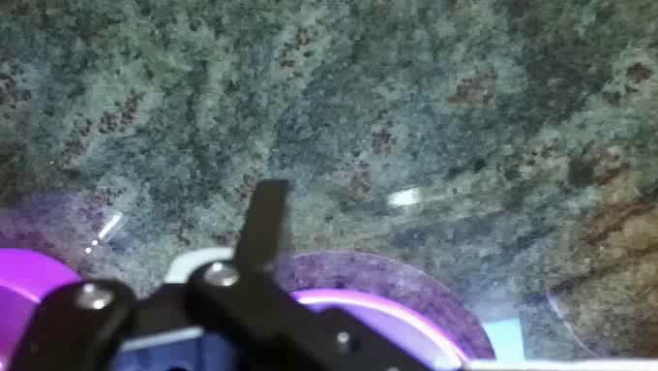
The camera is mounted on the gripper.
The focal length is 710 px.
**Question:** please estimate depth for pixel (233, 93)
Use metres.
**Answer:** The camera sees pixel (233, 93) at a depth of 0.357 meters.

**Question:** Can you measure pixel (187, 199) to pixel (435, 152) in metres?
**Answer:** Pixel (187, 199) and pixel (435, 152) are 0.138 meters apart.

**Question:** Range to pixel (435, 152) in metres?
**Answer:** Pixel (435, 152) lies at roughly 0.353 meters from the camera.

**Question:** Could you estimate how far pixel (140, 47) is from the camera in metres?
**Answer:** The camera is separated from pixel (140, 47) by 0.355 meters.

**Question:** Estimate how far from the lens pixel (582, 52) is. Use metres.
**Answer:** The camera sees pixel (582, 52) at a depth of 0.319 meters.

